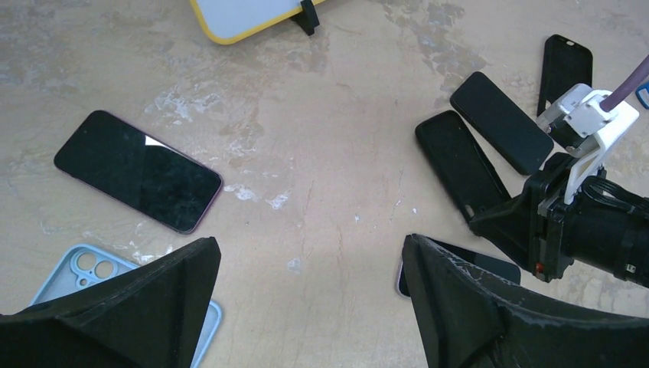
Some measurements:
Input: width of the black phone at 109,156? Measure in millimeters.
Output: Somewhere near 68 mm.
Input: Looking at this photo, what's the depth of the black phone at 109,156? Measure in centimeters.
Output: I'd estimate 31.9 cm.
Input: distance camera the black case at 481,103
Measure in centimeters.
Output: Depth: 43.0 cm.
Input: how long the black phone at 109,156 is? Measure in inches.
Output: Probably 5.8 in.
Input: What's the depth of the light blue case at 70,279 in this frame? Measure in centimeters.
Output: Close to 29.2 cm.
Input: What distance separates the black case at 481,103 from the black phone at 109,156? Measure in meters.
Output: Estimated: 0.437 m.
